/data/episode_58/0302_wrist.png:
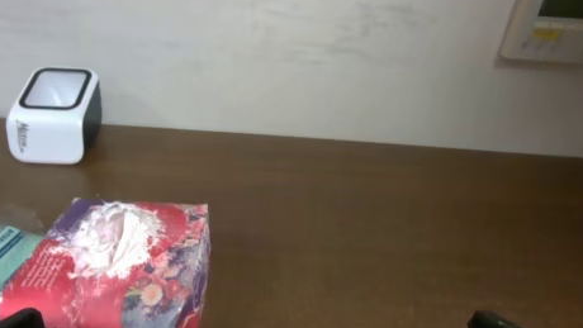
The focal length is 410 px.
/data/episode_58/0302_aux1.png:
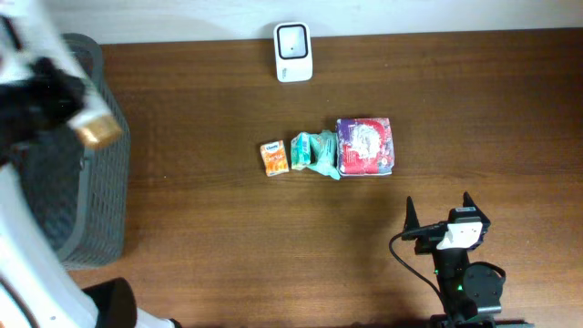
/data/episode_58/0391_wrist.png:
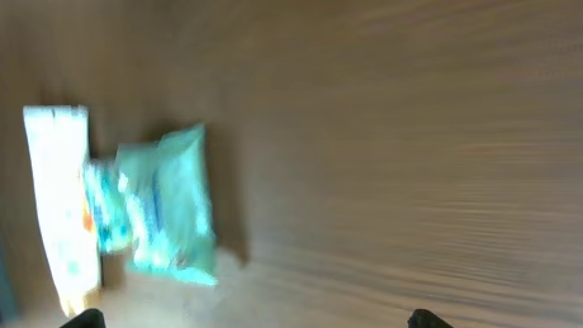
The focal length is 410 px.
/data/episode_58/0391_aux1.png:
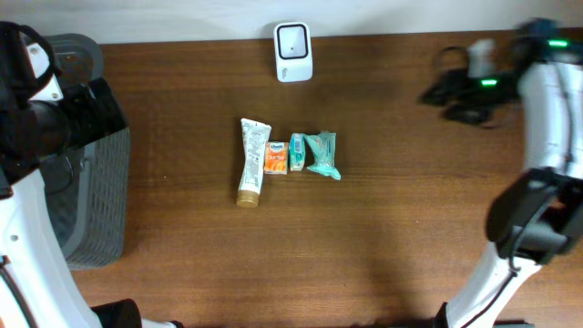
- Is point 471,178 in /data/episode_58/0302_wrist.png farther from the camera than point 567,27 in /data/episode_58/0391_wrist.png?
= yes
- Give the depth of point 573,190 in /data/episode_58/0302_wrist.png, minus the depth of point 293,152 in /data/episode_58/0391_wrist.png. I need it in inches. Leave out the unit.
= 11.4
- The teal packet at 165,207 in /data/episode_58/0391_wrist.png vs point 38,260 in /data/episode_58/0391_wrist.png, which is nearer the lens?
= teal packet at 165,207 in /data/episode_58/0391_wrist.png
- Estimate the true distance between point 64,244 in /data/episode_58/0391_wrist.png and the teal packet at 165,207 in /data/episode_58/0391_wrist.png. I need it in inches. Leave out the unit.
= 7.3
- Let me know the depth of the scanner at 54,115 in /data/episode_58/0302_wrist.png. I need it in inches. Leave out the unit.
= 18.3
